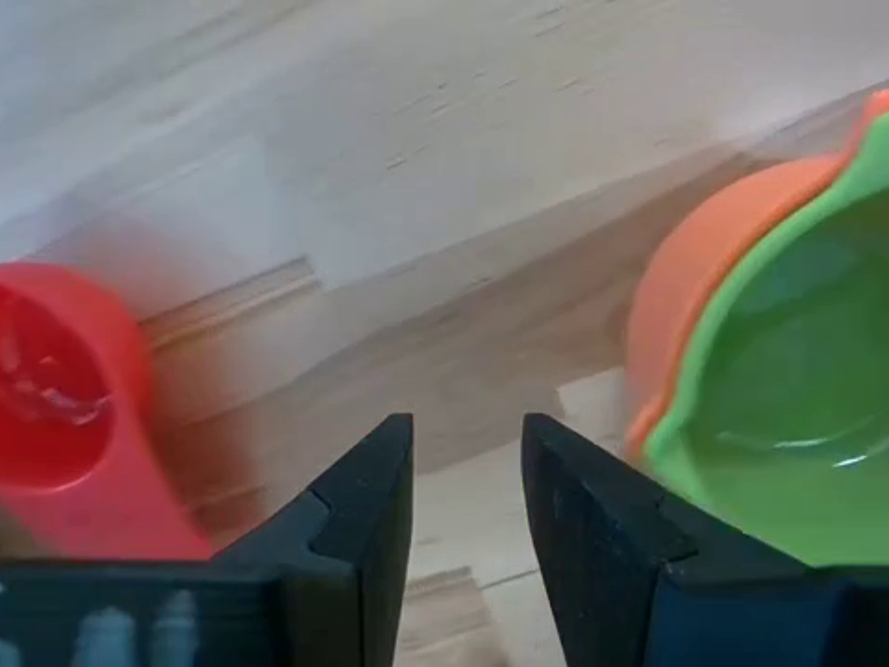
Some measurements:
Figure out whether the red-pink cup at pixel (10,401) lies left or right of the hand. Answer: Confirmed: left.
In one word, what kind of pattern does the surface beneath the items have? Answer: Woodgrain
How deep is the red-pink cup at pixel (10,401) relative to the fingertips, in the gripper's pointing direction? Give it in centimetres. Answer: It's 5.0 cm.
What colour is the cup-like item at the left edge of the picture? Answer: It is red.
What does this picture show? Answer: A dark two-fingered gripper is held over a wood-look surface, with a red cup-like item on the left and a green one nested in an orange one on the right.
